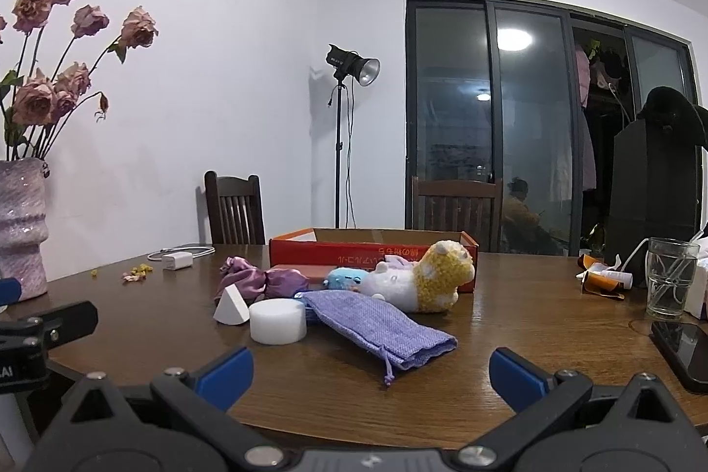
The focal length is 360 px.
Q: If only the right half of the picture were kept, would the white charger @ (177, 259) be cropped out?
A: yes
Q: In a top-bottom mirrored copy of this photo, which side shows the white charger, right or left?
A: left
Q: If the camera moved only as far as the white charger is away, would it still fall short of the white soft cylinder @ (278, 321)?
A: no
